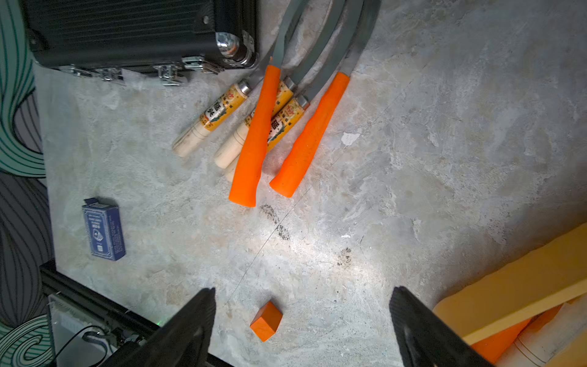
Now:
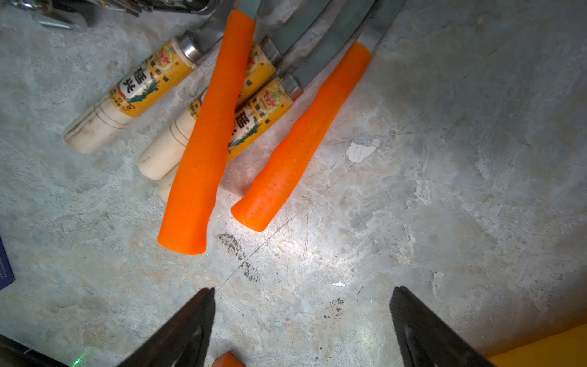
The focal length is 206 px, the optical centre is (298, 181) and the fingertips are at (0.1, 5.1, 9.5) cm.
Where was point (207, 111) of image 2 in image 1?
[255, 121]
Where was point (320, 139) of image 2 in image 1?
[323, 131]
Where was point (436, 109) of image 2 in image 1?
[395, 105]
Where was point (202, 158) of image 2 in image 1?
[253, 147]
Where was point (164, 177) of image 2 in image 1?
[229, 166]
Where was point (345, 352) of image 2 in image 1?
[356, 294]
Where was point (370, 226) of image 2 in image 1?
[362, 189]
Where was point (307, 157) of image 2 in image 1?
[316, 144]
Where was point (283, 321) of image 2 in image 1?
[308, 270]
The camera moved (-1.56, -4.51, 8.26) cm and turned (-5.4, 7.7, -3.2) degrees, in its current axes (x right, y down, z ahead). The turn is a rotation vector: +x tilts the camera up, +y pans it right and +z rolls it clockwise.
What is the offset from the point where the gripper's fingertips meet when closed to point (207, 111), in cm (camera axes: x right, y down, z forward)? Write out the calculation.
In image 1: (255, 121)
Lens distortion: small
Without the rotation = (255, 121) rotated by (5.4, -7.7, 3.2) degrees = (227, 93)
Shift in x = 227 - 207 = 20 px
Pixels from centre = 227 - 298 = -71 px
Depth = (focal length × move right - pixels from centre × move ahead) / shift = (206 × (-1.56) - (-71) × 8.26) / 20 = (-321.36 - (-586.46)) / 20 = 265.1 / 20 = 13.3 cm
Right of the camera ≈ -5.9 cm
Down from the camera ≈ -4.2 cm
From the fingertips = (right, down, depth) - fingertips = (-5.9, -4.2, 13.3) - (0.1, 5.1, 9.5) = (-6.0, -9.3, 3.8) cm
Between the fingers? no
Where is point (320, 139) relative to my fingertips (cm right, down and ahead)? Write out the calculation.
In image 1: (323, 131)
Lens distortion: small, but non-square pixels can throw off triangulation
Depth by eye ≈ 14.5 cm
Right of the camera ≈ 1.5 cm
Down from the camera ≈ -2.8 cm
From the fingertips = (right, down, depth) - fingertips = (1.5, -2.8, 14.5) - (0.1, 5.1, 9.5) = (1.4, -7.9, 5.0) cm
Between the fingers? no
